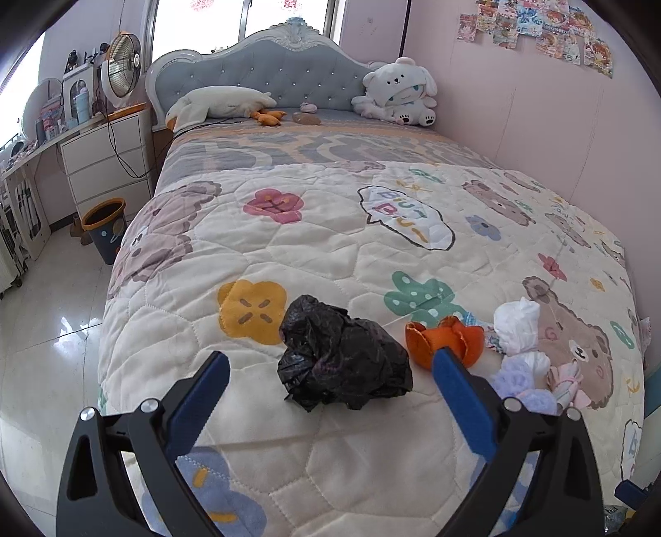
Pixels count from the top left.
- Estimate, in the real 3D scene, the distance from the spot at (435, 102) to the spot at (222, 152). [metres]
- Approx. 1.802 metres
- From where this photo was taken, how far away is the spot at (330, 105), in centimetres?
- Approx. 160.0 centimetres
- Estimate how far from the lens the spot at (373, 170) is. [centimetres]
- Approx. 53.1 centimetres
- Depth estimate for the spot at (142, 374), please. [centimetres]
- Approx. 14.0 centimetres
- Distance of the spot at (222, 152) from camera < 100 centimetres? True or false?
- True
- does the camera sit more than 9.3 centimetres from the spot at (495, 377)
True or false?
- True
